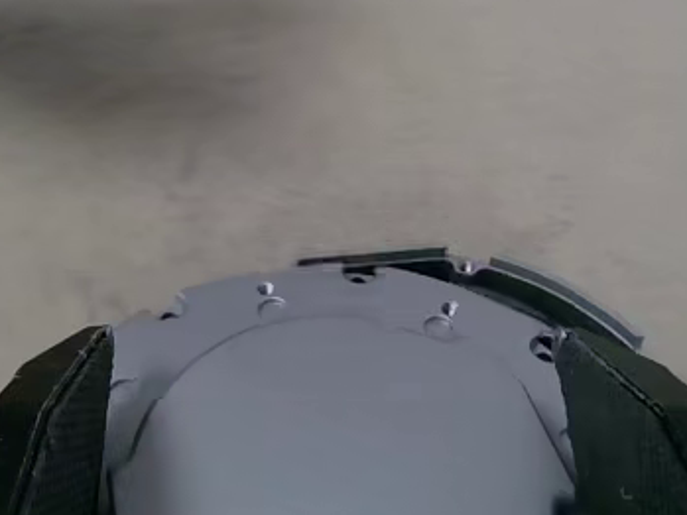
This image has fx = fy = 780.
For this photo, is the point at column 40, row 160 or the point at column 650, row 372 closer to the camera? point at column 650, row 372
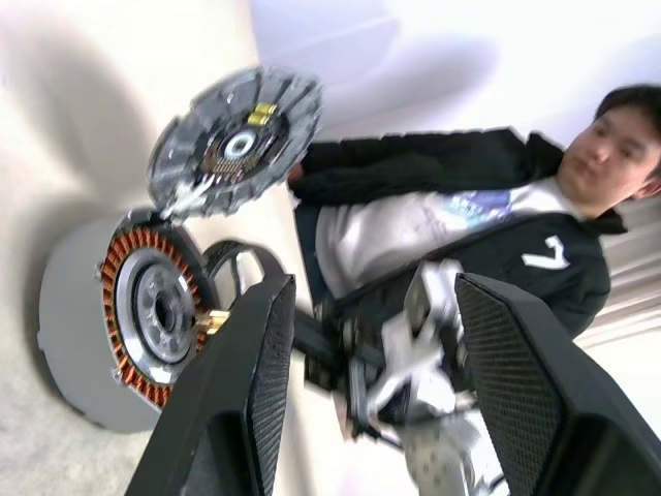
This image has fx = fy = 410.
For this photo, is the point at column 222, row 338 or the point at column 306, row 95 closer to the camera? point at column 222, row 338
